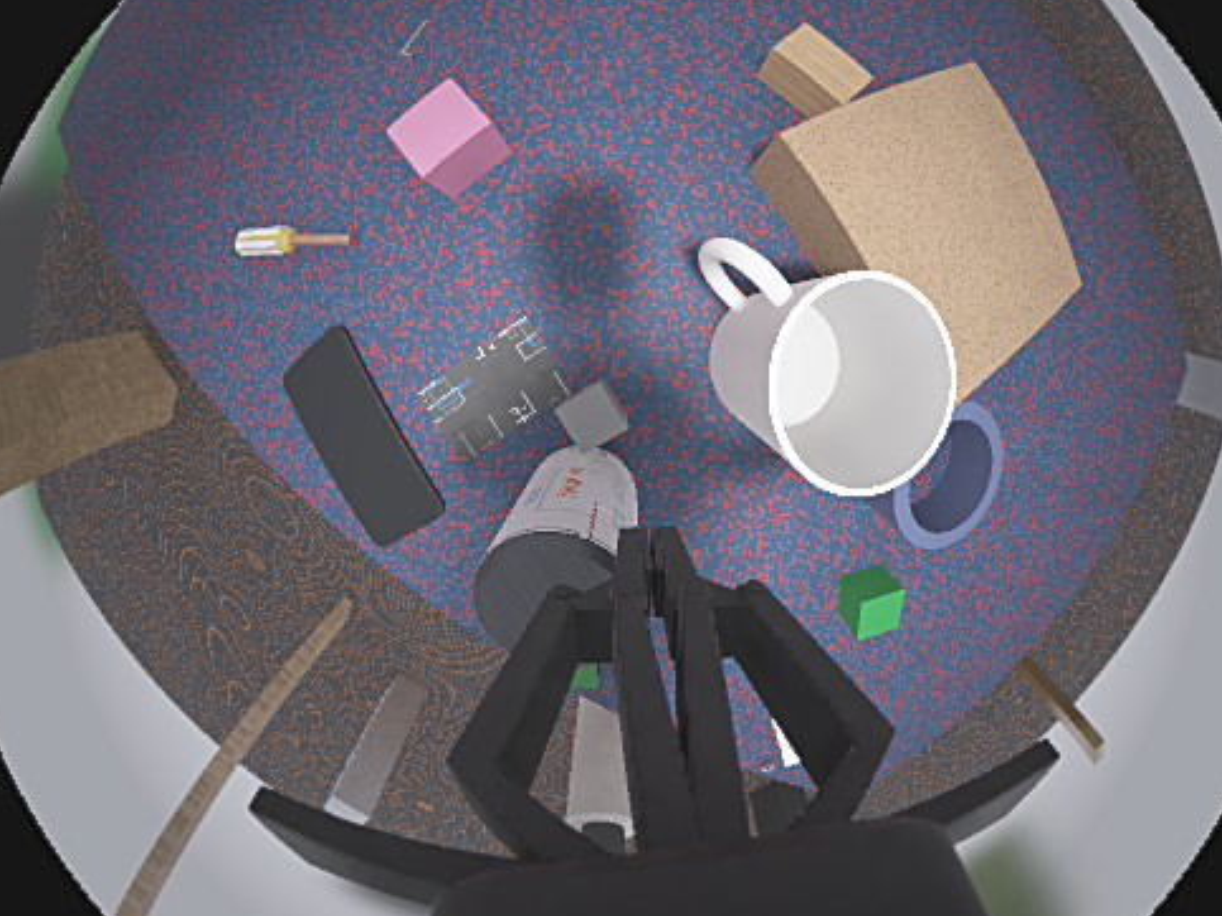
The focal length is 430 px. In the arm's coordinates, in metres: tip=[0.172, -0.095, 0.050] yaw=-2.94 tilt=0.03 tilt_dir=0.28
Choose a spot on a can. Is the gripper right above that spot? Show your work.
Can: at (555, 540)
Spot straight below the gripper: (638, 447)
Error right in the picture: about -0.031 m
Error up in the picture: about 0.000 m
Picture right, in the arm's axes = (cos(yaw), sin(yaw)) = (cos(-2.94), sin(-2.94)) = (-0.980, -0.200)
Picture up, in the arm's axes = (-sin(yaw), cos(yaw)) = (0.200, -0.980)
Move = error right * picture right + error up * picture up = -0.031 * (-0.980, -0.200) + 0.000 * (0.200, -0.980) = (0.030, 0.006) m
Goal = tip + move = (0.172, -0.095) + (0.030, 0.006) = (0.202, -0.089) m
Length of the move = sqrt(0.030^2 + 0.006^2) = 0.031 m
Lined up (within 0.02 m)? 0.031 >= 0.02, so no
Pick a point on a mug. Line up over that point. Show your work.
Mug: at (833, 370)
Spot straight below the gripper: (638, 447)
Error right in the picture: about 0.121 m
Error up in the picture: about 0.051 m
Picture right, in the arm's axes = (cos(yaw), sin(yaw)) = (cos(-2.94), sin(-2.94)) = (-0.980, -0.200)
Picture up, in the arm's axes = (-sin(yaw), cos(yaw)) = (0.200, -0.980)
Move = error right * picture right + error up * picture up = 0.121 * (-0.980, -0.200) + 0.051 * (0.200, -0.980) = (-0.108, -0.074) m
Goal = tip + move = (0.172, -0.095) + (-0.108, -0.074) = (0.064, -0.169) m
Length of the move = sqrt((-0.108)^2 + (-0.074)^2) = 0.131 m
Lined up before the move (within 0.02 m)? 0.131 >= 0.02, so no
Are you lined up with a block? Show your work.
Block: at (593, 416)
Spot straight below the gripper: (638, 447)
Error right in the picture: about -0.025 m
Error up in the picture: about 0.024 m
Picture right, in the arm's axes = (cos(yaw), sin(yaw)) = (cos(-2.94), sin(-2.94)) = (-0.980, -0.200)
Picture up, in the arm's axes = (-sin(yaw), cos(yaw)) = (0.200, -0.980)
Move = error right * picture right + error up * picture up = -0.025 * (-0.980, -0.200) + 0.024 * (0.200, -0.980) = (0.029, -0.019) m
Goal = tip + move = (0.172, -0.095) + (0.029, -0.019) = (0.201, -0.114) m
Length of the move = sqrt(0.029^2 + (-0.019)^2) = 0.035 m
Lined up (within 0.02 m)? 0.035 >= 0.02, so no
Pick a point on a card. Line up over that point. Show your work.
Card: at (494, 388)
Spot straight below the gripper: (638, 447)
Error right in the picture: about -0.086 m
Error up in the picture: about 0.037 m
Picture right, in the arm's axes = (cos(yaw), sin(yaw)) = (cos(-2.94), sin(-2.94)) = (-0.980, -0.200)
Picture up, in the arm's axes = (-sin(yaw), cos(yaw)) = (0.200, -0.980)
Move = error right * picture right + error up * picture up = -0.086 * (-0.980, -0.200) + 0.037 * (0.200, -0.980) = (0.092, -0.019) m
Goal = tip + move = (0.172, -0.095) + (0.092, -0.019) = (0.264, -0.114) m
Length of the move = sqrt(0.092^2 + (-0.019)^2) = 0.094 m
Lined up before the move (within 0.02 m)? 0.094 >= 0.02, so no
